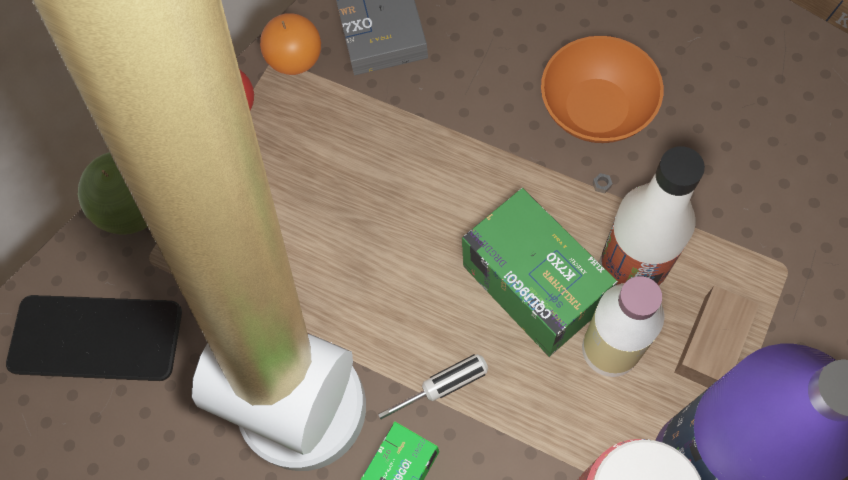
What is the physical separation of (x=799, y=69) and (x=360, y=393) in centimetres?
54.7

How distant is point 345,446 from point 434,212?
240 millimetres

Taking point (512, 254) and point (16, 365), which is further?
point (16, 365)

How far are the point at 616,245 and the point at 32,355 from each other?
0.542 m

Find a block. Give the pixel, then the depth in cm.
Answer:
(716, 337), 74.7 cm

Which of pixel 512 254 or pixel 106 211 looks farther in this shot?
pixel 106 211

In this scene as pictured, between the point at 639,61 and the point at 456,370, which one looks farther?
the point at 639,61

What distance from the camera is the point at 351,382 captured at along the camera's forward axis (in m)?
0.751

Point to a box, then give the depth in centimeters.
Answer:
(535,271), 73.3 centimeters

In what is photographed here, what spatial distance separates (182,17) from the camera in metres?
0.307

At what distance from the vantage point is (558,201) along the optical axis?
838 millimetres

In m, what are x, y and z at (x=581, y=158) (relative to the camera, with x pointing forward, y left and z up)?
(0.854, -0.156, 0.081)

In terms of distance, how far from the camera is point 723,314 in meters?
0.754

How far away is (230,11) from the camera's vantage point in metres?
1.217

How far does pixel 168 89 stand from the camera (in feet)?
1.073

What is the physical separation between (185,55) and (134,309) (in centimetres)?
54.6

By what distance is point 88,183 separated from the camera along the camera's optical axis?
79.7cm

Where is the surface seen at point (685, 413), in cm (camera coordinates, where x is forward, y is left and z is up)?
(64.9, -19.6, -13.0)

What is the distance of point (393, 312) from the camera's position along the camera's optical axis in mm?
808
